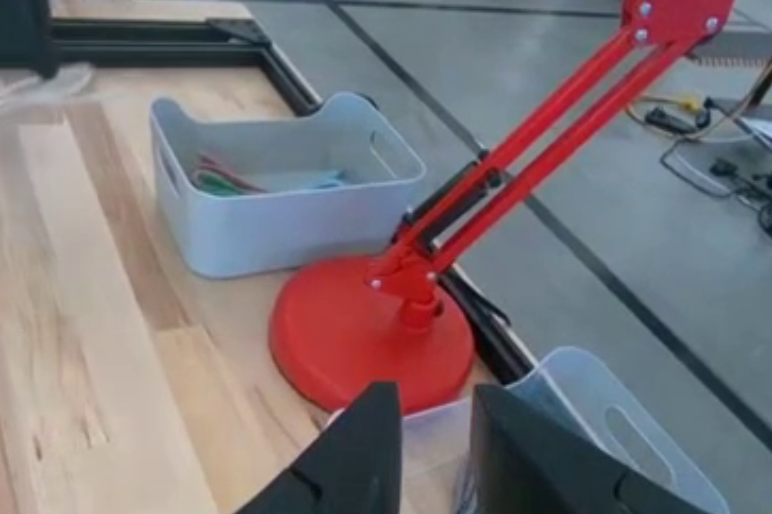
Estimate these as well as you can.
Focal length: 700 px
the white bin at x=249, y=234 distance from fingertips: 0.41 metres
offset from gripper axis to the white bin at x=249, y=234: left by 0.10 metres and down by 0.08 metres
